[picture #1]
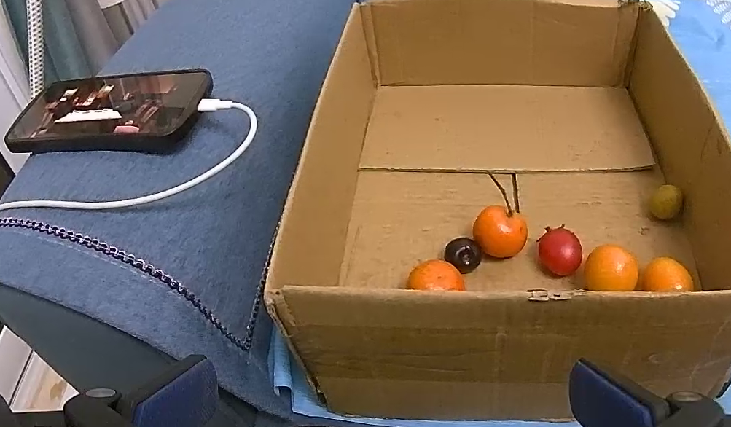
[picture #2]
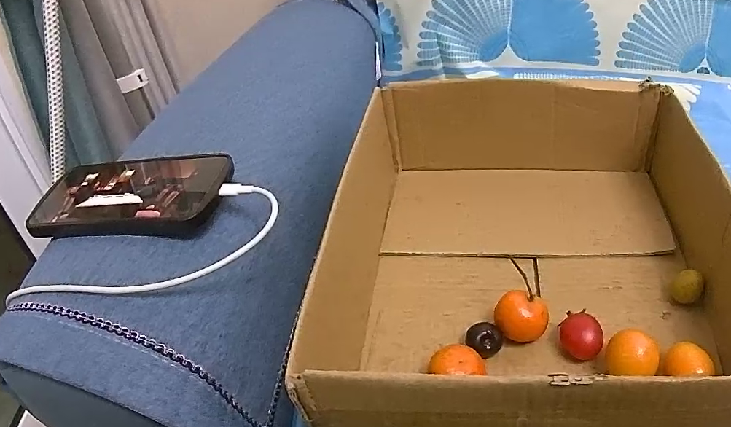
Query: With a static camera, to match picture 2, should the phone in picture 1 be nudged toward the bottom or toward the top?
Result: Toward the bottom.
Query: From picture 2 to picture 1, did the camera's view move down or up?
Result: Down.
